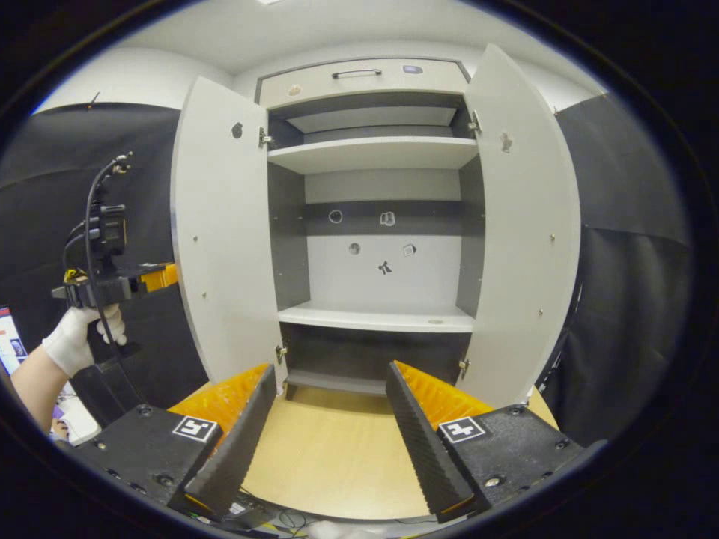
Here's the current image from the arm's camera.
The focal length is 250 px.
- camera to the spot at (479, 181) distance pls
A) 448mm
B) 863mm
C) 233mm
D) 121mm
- A
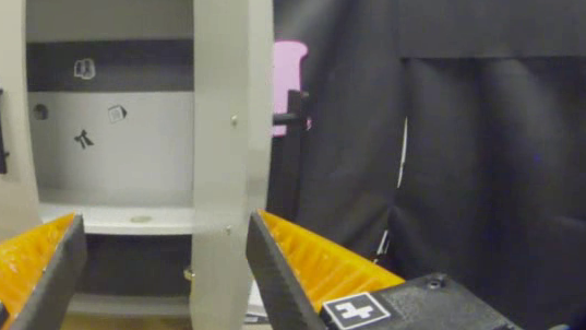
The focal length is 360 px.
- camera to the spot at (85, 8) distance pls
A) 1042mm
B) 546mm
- B
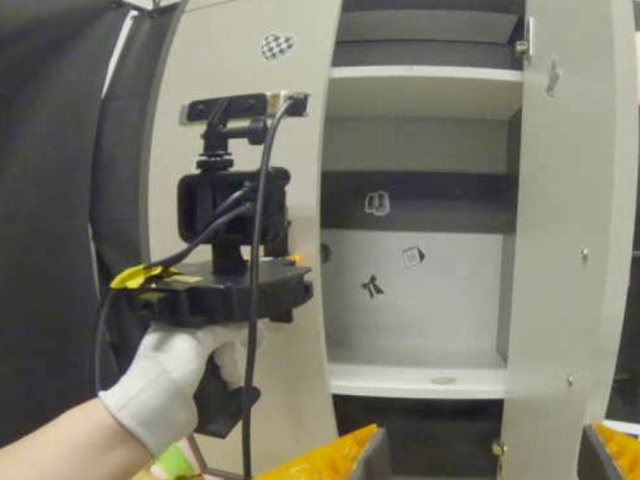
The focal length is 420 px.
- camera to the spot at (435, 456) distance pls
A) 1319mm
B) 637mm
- B
